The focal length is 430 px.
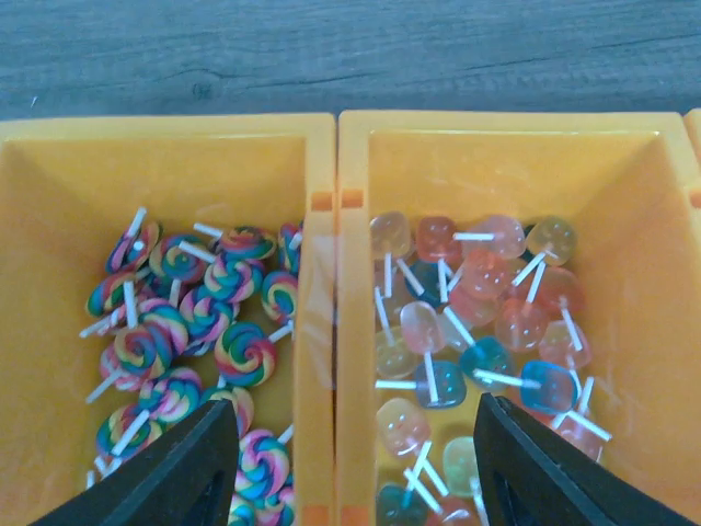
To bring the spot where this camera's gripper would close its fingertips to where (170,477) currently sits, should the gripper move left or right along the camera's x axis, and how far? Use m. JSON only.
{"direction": "left", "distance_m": 0.028}

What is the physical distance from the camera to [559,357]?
18.6cm

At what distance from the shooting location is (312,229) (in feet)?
0.45

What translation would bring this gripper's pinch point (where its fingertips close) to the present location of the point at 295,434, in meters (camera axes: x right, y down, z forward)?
(-0.017, 0.011, 0.023)

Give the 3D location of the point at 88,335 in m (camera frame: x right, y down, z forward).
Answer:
(-0.115, 0.030, 0.182)

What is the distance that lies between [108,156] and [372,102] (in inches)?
5.64

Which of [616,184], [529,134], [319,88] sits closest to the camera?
[529,134]

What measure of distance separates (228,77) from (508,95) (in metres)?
0.16

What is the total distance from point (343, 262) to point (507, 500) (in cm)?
7.7

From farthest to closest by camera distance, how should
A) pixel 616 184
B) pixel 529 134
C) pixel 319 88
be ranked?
pixel 319 88 → pixel 616 184 → pixel 529 134

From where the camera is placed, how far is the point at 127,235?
19.1 cm

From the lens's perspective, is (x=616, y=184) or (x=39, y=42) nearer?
(x=616, y=184)

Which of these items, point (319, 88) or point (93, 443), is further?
point (319, 88)

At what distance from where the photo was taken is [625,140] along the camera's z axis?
0.503 feet

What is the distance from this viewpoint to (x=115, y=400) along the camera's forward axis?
186 millimetres

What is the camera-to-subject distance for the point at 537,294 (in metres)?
0.19

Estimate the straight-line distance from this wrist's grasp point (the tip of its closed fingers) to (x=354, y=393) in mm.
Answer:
26

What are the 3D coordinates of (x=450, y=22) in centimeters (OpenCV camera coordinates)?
(6.0, -15.3, 26.7)

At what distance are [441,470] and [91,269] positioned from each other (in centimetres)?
17.6

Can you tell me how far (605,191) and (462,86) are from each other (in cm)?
11.0

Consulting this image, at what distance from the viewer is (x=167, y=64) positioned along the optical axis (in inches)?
10.04

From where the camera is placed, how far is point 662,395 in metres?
0.15

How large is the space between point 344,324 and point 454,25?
22.7cm

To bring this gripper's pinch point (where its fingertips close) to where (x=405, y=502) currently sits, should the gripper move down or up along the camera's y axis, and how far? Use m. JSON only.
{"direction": "down", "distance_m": 0.058}

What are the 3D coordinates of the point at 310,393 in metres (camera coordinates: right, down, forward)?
(-0.013, 0.036, 0.121)

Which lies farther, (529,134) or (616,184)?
(616,184)

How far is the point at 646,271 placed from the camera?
0.16 m
